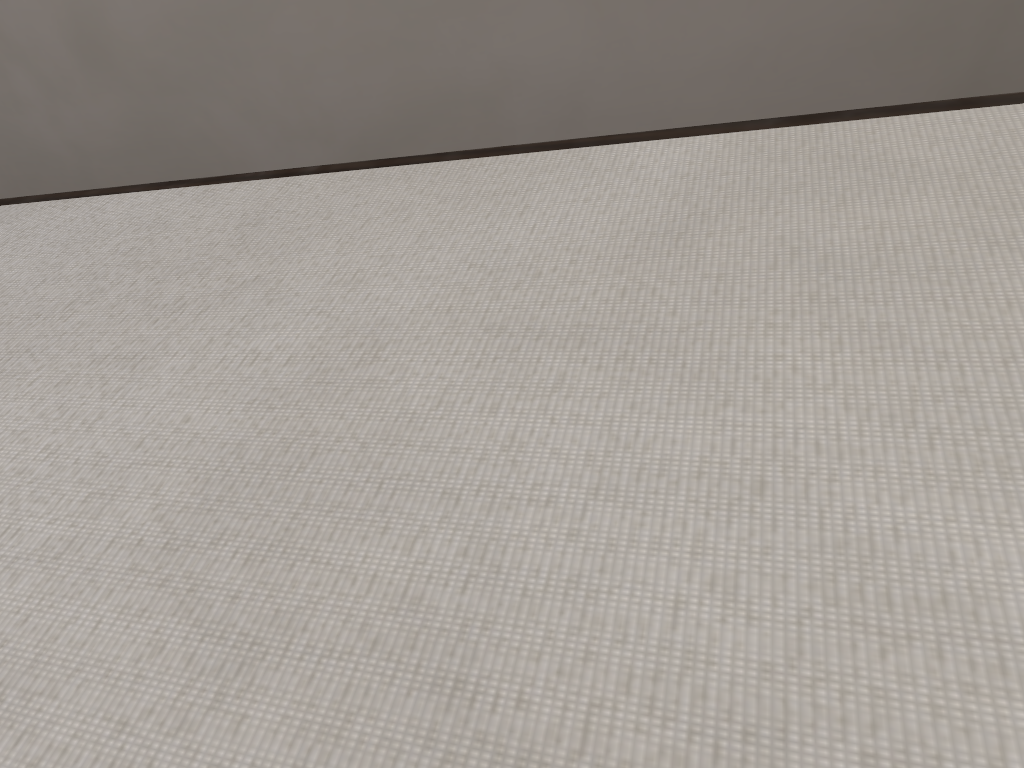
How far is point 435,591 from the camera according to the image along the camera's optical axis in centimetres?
25.0

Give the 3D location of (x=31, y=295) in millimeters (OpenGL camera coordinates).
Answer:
(-349, 64, -502)

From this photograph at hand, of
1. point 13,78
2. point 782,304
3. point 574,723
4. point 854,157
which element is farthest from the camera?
point 13,78

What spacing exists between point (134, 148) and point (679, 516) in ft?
4.949

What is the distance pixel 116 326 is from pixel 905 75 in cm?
102.0

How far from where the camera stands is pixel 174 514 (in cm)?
30.9

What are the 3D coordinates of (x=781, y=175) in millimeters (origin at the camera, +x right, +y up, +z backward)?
(150, 116, -384)

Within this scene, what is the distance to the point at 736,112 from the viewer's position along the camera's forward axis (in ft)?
3.427

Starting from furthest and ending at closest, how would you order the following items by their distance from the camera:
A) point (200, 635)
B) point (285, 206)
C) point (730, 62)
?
point (730, 62) → point (285, 206) → point (200, 635)

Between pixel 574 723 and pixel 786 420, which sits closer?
pixel 574 723

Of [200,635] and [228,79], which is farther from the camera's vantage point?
[228,79]

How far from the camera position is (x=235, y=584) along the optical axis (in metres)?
0.273

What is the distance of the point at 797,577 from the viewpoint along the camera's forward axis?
0.728ft

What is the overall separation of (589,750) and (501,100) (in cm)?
108.6

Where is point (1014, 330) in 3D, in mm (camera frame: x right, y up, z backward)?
(197, 21, -271)

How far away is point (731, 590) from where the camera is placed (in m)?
0.224

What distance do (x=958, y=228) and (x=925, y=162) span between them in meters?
0.061

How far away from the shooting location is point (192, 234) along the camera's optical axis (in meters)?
0.511

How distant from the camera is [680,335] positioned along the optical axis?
12.33 inches

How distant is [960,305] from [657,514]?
16.0 cm

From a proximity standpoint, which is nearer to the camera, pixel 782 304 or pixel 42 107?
pixel 782 304

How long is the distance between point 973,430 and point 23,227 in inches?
27.80

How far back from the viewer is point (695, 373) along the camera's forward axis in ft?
0.967
